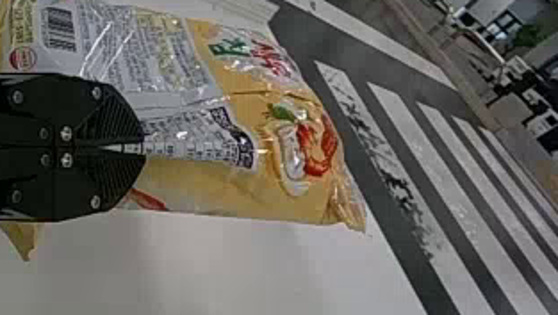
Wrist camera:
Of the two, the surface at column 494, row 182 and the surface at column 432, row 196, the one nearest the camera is the surface at column 432, row 196.
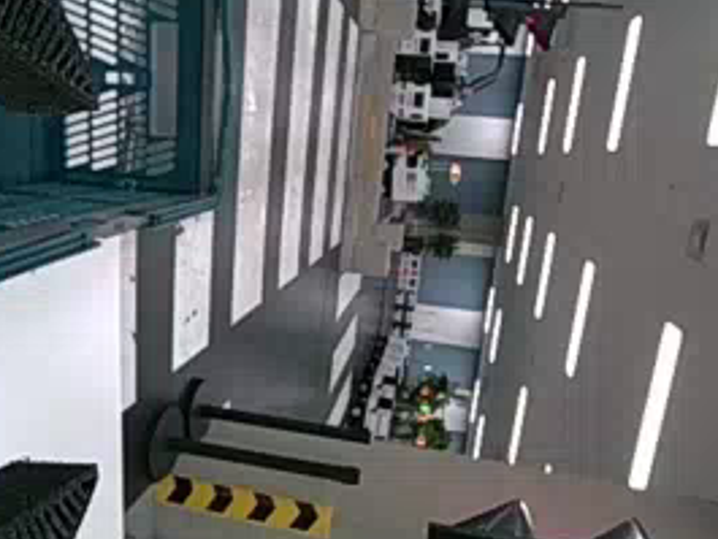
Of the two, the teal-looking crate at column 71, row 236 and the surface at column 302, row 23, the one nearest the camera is the teal-looking crate at column 71, row 236.
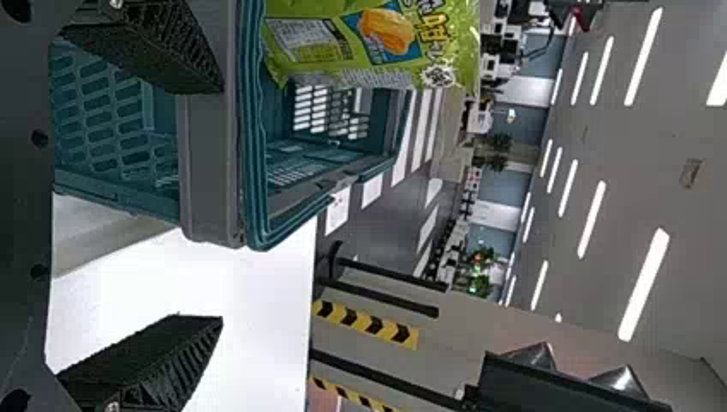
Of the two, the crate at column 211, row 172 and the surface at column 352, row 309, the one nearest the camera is the crate at column 211, row 172.
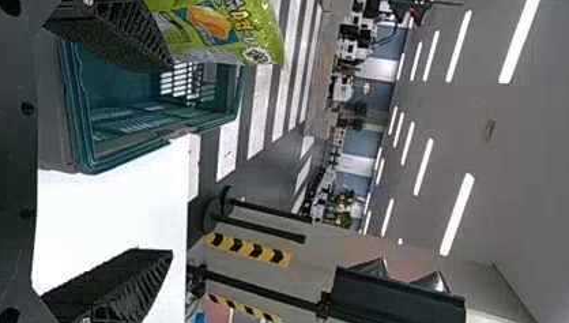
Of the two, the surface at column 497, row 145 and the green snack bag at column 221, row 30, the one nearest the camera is the green snack bag at column 221, row 30.
